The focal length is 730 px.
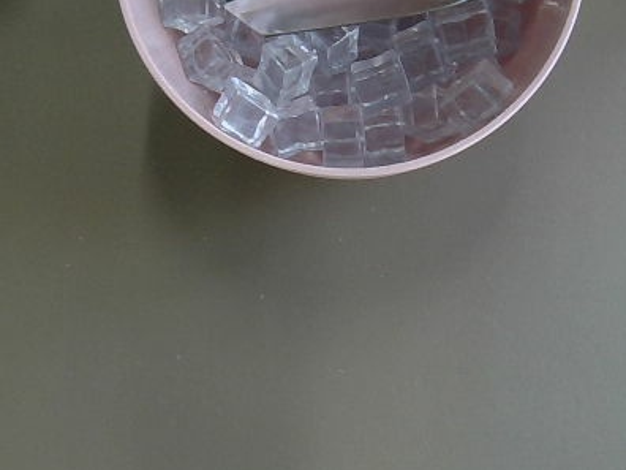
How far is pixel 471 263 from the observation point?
38.5 cm

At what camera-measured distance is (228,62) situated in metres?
0.350

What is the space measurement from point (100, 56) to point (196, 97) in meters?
0.100

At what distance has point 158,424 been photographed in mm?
381

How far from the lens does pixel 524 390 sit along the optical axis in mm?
374

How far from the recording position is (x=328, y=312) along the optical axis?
0.386 metres

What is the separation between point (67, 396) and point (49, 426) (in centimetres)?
1.8

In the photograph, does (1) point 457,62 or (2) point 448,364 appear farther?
(2) point 448,364

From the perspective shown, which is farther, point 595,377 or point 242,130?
point 595,377

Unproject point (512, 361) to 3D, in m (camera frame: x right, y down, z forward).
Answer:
(0.105, 0.066, 0.376)

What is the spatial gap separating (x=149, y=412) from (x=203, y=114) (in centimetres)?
16.1

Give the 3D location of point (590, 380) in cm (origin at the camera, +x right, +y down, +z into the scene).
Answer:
(14.5, 7.6, 37.2)

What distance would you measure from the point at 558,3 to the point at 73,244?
27.0cm

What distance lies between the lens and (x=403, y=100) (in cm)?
34.2

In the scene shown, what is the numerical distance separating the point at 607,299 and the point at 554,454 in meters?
0.086

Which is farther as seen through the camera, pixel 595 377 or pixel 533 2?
pixel 595 377

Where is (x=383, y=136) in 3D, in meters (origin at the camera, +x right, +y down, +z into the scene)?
(0.033, -0.046, 0.345)

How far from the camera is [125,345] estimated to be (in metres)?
0.389

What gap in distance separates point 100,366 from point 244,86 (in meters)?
0.166

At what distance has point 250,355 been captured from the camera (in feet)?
1.261

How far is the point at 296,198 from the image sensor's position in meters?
0.396
